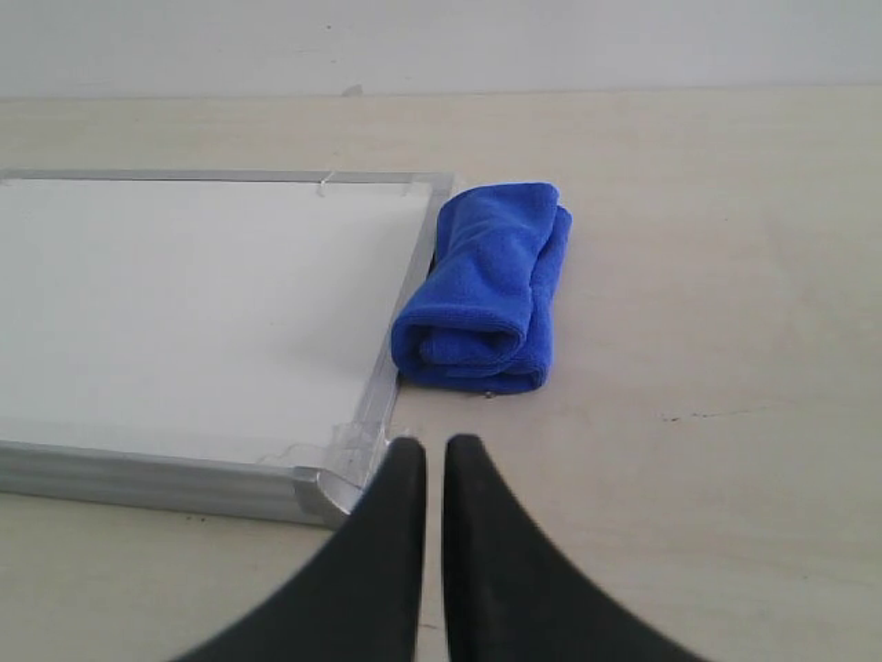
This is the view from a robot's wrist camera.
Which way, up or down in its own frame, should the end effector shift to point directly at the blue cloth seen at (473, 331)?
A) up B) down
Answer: B
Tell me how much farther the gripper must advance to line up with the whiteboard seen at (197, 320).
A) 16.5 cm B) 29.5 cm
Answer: B
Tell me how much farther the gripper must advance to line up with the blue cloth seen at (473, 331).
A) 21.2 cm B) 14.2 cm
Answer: A
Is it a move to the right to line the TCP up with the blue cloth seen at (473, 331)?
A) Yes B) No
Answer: A
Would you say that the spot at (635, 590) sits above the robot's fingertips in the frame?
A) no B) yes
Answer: A
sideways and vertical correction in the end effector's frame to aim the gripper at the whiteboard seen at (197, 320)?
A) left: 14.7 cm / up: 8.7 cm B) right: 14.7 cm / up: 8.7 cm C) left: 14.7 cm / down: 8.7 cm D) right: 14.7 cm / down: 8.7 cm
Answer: C
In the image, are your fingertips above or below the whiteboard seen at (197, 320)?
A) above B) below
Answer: B
